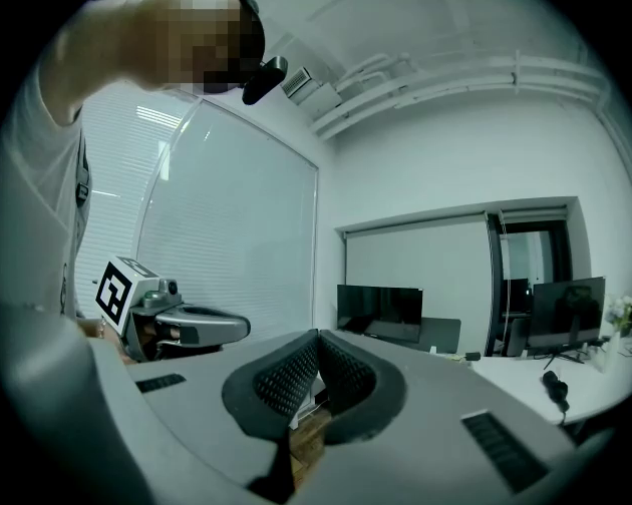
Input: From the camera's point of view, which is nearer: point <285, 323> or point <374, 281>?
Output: The closer one is point <285, 323>.
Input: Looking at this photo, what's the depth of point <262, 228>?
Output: Looks like 1.070 m.
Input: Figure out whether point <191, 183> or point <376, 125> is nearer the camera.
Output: Point <191, 183>, it seems.
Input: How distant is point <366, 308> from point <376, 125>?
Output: I get 2.014 m.
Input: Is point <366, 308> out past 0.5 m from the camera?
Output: Yes
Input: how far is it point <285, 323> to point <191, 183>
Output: Roughly 1.175 m.
